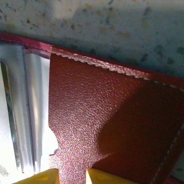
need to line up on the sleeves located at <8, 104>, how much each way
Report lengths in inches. left by 1.4 inches / up by 1.2 inches
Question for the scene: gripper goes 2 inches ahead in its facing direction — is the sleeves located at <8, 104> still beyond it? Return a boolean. false
